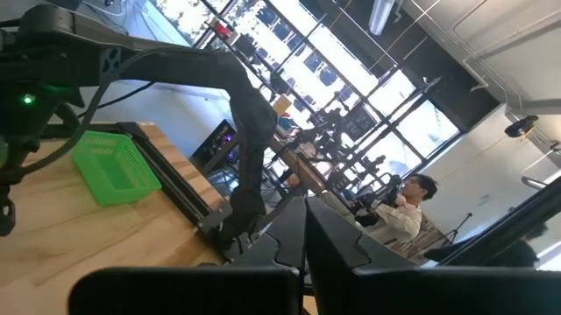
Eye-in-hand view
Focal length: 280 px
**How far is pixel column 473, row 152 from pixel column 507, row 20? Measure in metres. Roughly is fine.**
1.69

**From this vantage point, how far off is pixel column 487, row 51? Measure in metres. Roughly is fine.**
3.45

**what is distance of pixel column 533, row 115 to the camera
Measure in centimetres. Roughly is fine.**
347

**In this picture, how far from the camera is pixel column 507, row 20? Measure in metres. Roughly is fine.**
2.93

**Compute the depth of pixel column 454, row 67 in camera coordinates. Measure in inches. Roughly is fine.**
153

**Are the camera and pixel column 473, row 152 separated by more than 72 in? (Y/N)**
Y

